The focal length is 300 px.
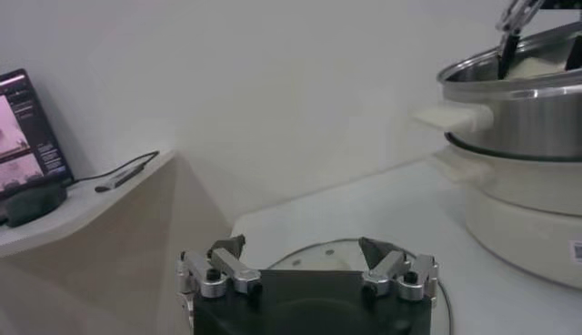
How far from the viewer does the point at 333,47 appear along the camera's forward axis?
0.607m

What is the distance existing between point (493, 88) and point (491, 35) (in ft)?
1.406

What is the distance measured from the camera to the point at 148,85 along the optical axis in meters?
0.633

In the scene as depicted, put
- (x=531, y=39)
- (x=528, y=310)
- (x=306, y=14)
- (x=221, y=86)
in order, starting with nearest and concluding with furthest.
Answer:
(x=528, y=310)
(x=531, y=39)
(x=306, y=14)
(x=221, y=86)

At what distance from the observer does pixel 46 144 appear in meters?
0.639

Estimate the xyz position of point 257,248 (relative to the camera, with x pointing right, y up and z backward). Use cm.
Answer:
(-6.4, -14.9, -55.8)

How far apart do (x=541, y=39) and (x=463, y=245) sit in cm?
30.0

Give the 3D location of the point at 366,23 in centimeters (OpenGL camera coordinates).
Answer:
(14.8, 28.8, -59.1)

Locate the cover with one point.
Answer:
(318, 255)

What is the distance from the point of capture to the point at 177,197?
0.722 m

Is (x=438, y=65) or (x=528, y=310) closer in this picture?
(x=528, y=310)

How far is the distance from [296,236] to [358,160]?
0.781ft

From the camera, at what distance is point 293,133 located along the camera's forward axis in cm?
66.5

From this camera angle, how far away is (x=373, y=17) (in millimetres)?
587

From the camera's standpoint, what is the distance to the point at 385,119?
0.652m

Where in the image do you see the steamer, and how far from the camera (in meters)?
(527, 109), 0.257 meters

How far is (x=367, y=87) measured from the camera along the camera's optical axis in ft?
2.071

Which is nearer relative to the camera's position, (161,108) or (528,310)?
(528,310)

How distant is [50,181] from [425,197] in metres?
0.781
